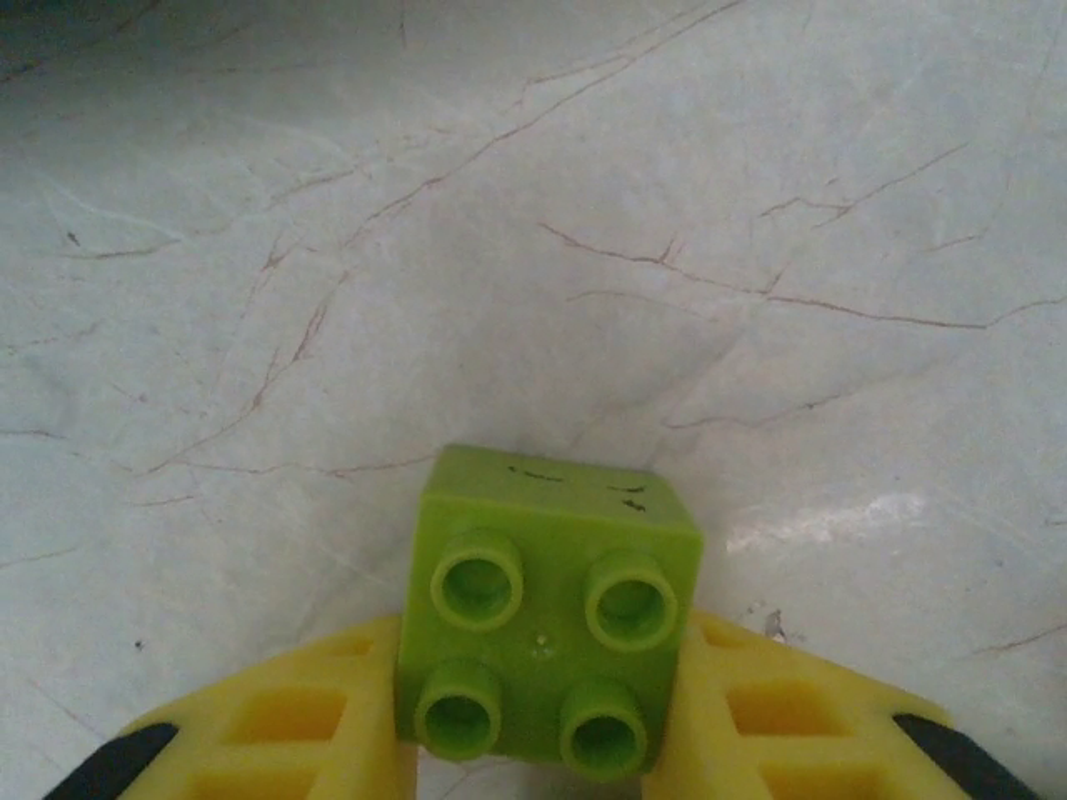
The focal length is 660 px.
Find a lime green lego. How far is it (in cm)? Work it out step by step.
Position in the image: (554, 567)
Edge pixels: (408, 595), (681, 635)
Size in the image = √((681 - 408)² + (635 - 595)²) = 276 px
Physical size ≈ 3.0 cm
Distance from the camera = focal length × physical size / size in the image = 660 × 3.0 / 276 = 7.2 cm
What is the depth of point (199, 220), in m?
0.081
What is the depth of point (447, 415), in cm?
8.8
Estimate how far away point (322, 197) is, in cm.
8.1
